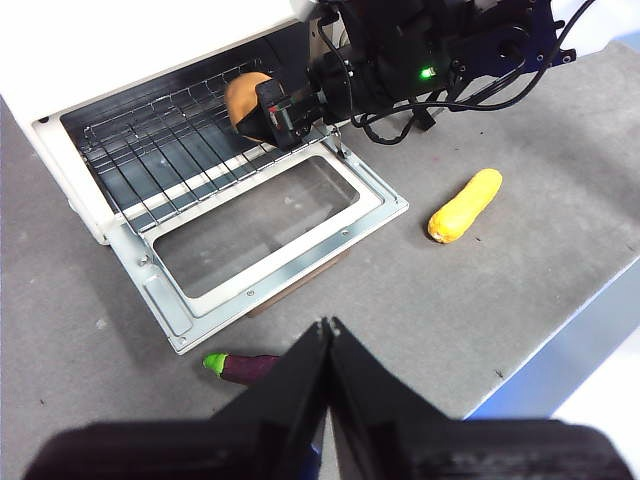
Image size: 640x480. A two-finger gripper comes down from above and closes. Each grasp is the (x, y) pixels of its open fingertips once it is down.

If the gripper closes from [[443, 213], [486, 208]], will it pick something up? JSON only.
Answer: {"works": false, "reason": "too_narrow"}

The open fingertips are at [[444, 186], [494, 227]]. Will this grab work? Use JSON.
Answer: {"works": true}

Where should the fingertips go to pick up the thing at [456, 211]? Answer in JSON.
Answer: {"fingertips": [[446, 198], [483, 224]]}

